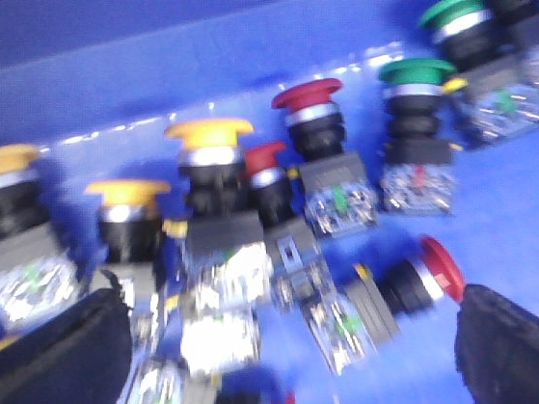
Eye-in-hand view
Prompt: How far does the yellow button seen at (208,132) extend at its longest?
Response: 3.5 cm

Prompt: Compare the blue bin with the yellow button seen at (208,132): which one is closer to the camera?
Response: The yellow button

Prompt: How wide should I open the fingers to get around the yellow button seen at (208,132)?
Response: 1.1 cm

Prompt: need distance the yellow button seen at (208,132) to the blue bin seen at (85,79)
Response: 10.2 cm

